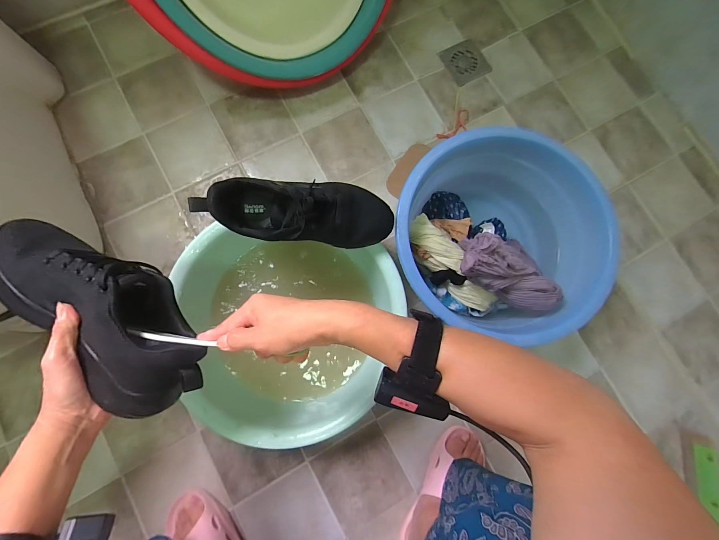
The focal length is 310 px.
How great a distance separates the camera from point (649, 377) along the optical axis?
2.180ft

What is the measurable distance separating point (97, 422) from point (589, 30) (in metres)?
1.208

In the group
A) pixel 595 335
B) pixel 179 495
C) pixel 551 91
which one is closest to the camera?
pixel 179 495

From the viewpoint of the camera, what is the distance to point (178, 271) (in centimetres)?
50.2

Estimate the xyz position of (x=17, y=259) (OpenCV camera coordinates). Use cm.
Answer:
(-36.7, -1.1, 32.9)

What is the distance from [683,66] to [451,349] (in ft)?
3.160

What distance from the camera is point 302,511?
1.877ft

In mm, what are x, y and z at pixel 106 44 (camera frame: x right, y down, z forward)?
(-573, -510, 694)

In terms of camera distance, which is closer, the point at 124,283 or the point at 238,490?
the point at 124,283

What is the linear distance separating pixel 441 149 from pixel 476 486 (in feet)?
1.648

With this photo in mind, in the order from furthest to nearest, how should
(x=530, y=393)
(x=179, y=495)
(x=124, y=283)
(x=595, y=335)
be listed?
1. (x=595, y=335)
2. (x=179, y=495)
3. (x=124, y=283)
4. (x=530, y=393)

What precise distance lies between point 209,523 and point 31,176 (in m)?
0.680

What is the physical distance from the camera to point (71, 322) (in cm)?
32.1

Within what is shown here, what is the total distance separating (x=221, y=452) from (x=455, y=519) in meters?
0.475

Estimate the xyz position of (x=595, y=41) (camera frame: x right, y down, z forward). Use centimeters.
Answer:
(58.1, -56.2, 75.3)

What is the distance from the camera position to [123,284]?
0.317 metres

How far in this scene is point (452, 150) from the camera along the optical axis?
20.61 inches

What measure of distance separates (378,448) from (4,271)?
1.977ft

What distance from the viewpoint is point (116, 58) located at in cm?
68.8

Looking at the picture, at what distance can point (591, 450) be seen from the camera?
20.6cm

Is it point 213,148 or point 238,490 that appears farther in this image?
point 213,148

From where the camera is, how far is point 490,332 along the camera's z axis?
508mm

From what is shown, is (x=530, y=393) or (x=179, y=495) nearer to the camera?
(x=530, y=393)
